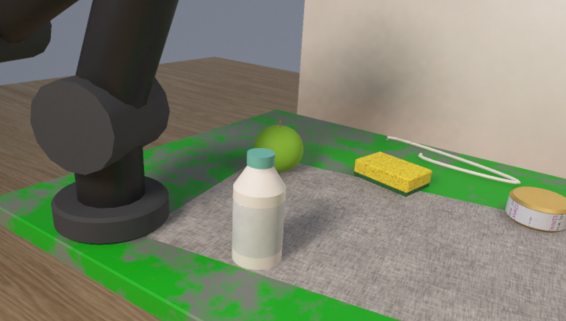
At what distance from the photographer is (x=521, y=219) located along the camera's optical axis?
651mm

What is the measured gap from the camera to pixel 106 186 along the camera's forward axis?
55.6cm

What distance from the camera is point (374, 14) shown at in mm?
1081

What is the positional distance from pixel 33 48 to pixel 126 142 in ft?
0.986

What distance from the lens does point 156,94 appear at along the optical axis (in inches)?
22.80

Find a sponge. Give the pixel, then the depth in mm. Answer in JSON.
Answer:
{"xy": [392, 173], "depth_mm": 736}

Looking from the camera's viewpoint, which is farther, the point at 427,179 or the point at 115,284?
the point at 427,179

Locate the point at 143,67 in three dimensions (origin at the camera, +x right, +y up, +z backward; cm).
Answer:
(-15.0, 10.0, -51.1)

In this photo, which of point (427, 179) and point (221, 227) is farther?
point (427, 179)

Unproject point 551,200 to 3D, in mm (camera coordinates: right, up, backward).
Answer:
(384, -57, -658)

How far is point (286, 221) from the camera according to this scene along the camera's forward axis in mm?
632

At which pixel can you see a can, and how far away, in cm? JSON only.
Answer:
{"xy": [539, 209], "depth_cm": 63.3}

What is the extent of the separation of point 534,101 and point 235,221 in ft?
2.383

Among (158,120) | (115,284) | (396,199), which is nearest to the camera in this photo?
(115,284)

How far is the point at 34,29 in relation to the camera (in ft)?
2.089

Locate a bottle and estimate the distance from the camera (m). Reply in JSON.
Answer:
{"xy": [258, 213], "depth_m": 0.497}

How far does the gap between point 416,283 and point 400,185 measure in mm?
238

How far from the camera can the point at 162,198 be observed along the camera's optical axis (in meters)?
0.598

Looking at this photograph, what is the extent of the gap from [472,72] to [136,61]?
0.747m

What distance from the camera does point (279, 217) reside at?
513mm
